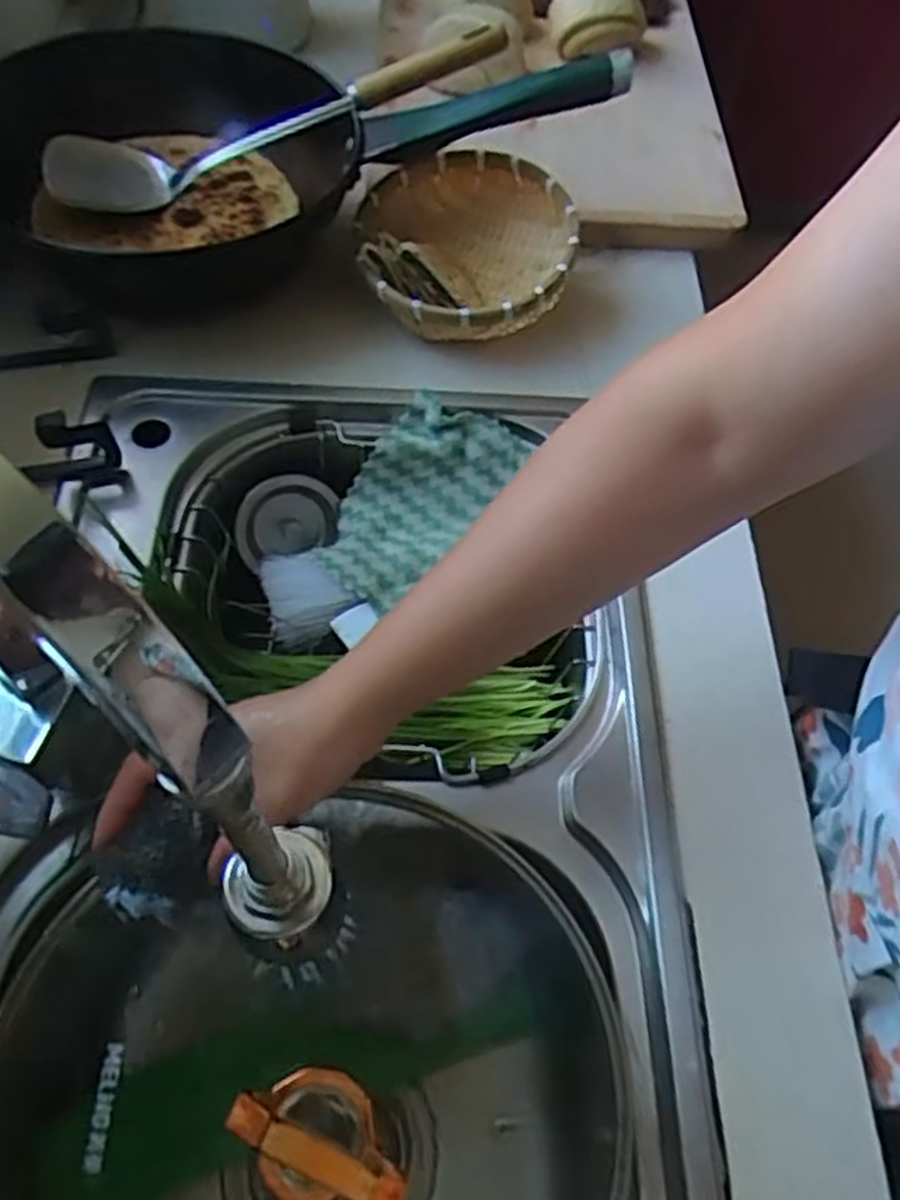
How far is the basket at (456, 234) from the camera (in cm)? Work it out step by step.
Endpoints: (358, 246), (579, 246)
Real size: about 17.9 cm
Size in pixels = 579 - 358 = 221 px
Focal length: about 880 px
Depth = focal length * real size / size in pixels = 880 * 17.9 / 221 = 71.3 cm
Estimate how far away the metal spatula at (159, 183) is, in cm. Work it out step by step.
Endpoints: (40, 167), (506, 45)
Real size: about 38.7 cm
Size in pixels = sqrt((506 - 40)^2 + (167 - 45)^2) = 482 px
Depth = focal length * real size / size in pixels = 880 * 38.7 / 482 = 70.7 cm
